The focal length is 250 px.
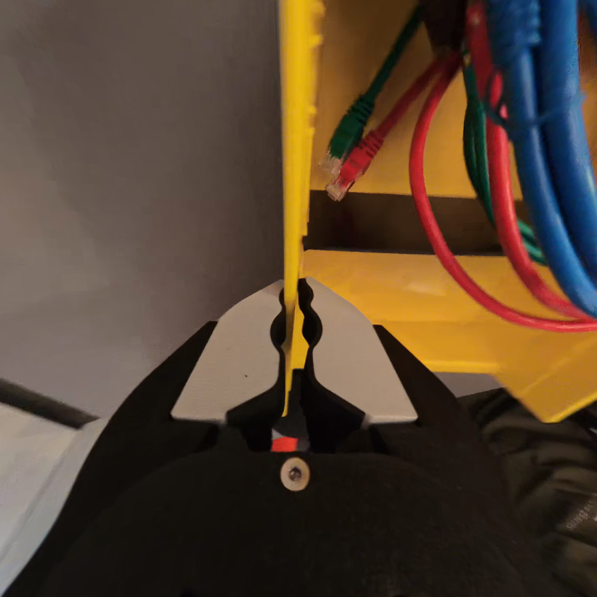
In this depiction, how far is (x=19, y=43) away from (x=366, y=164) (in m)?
0.192

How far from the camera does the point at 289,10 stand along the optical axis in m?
0.062

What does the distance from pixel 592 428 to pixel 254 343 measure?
52.6 cm

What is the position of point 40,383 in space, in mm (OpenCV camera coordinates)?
(-354, 117, 343)

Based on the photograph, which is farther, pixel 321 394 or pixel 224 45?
pixel 224 45

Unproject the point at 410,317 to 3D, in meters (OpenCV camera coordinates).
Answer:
(0.112, 0.019, 0.249)

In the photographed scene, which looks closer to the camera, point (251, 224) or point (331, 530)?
point (331, 530)

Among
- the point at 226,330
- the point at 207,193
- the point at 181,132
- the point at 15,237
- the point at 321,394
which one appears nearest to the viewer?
the point at 321,394

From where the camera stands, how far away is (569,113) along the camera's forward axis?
5.8 cm

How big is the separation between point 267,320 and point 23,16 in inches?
7.61

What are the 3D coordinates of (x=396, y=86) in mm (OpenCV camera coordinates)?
(54, -116, 138)

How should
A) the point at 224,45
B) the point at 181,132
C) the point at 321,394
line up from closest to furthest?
1. the point at 321,394
2. the point at 224,45
3. the point at 181,132

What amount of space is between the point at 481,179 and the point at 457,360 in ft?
0.570

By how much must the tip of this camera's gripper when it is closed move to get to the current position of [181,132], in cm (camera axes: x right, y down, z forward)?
(-7.2, -9.4, 1.1)

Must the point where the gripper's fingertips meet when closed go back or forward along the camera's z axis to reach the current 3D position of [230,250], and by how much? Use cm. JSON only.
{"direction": "forward", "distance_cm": 6.6}

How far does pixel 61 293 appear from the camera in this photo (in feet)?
0.782

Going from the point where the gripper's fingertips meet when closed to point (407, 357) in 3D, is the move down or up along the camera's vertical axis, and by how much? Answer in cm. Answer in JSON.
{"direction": "down", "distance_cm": 2.8}

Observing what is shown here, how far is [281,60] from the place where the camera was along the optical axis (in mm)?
131

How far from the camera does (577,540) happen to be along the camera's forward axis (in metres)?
0.298

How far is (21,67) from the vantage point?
13.5 centimetres

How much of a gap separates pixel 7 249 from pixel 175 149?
0.583ft

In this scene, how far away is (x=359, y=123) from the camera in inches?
5.46

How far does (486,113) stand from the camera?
0.085 meters

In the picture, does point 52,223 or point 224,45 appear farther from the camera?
point 52,223

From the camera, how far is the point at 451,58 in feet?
0.339

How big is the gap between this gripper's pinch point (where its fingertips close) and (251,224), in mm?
79

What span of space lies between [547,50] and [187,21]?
154mm
